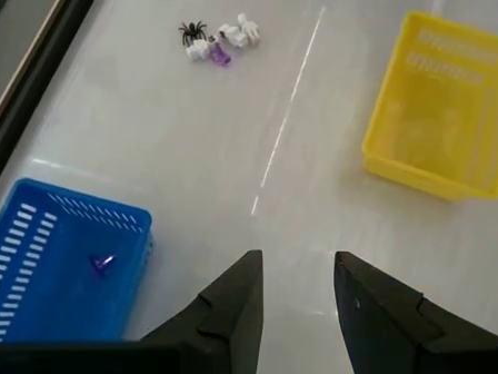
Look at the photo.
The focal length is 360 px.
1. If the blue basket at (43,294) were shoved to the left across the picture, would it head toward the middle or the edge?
the edge
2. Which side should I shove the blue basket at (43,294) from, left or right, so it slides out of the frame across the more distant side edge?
left
